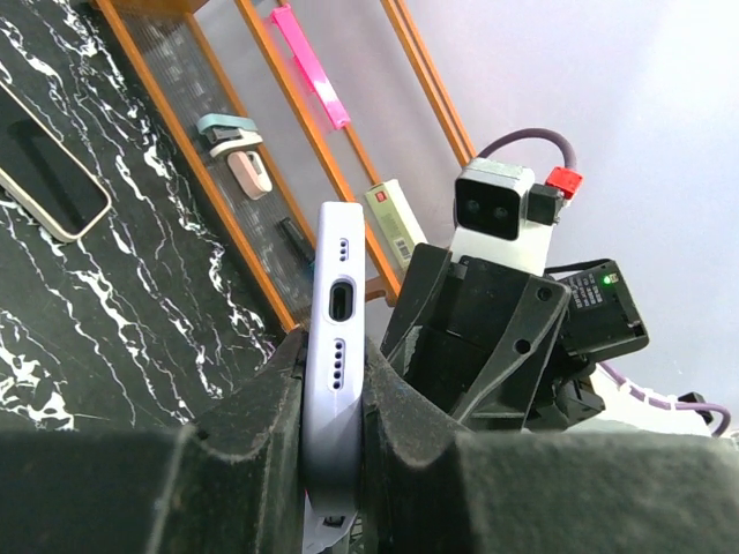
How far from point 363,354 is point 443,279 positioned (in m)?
0.197

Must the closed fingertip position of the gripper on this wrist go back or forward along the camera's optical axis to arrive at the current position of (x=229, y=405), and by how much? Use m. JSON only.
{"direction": "back", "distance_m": 0.061}

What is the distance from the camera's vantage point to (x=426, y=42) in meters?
0.693

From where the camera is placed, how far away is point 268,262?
2.170 ft

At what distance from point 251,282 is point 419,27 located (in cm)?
41.6

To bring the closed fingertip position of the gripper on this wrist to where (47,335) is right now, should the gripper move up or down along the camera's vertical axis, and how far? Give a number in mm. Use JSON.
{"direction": "down", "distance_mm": 26}

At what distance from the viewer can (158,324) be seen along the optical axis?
475mm

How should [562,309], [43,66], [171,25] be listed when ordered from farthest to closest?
[171,25] → [43,66] → [562,309]

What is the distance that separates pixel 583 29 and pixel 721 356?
0.493 m

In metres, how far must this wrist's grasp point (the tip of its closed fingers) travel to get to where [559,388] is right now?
0.290

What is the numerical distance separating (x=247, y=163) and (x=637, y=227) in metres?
0.540

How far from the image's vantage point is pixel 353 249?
0.123 meters

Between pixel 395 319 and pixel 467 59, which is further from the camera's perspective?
pixel 467 59

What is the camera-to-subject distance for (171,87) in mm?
615

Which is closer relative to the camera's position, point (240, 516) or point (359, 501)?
point (240, 516)

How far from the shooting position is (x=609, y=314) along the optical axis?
34.3 centimetres

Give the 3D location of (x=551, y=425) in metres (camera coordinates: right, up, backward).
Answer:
(0.144, -0.118, -0.403)

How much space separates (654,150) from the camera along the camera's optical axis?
66.9 cm

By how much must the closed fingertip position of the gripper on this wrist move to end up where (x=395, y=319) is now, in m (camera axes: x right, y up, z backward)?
(0.026, -0.005, -0.139)

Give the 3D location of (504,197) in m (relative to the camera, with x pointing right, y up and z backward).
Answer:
(0.077, 0.045, -0.291)

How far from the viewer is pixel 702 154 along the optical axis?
0.657m

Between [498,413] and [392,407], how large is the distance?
198 millimetres

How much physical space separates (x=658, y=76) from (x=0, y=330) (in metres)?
0.750

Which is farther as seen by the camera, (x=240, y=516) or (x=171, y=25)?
(x=171, y=25)

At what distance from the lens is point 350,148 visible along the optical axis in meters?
0.699

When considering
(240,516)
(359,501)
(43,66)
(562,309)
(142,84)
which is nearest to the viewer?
(240,516)

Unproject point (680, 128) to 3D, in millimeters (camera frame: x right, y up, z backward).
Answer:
(393, 188, -652)
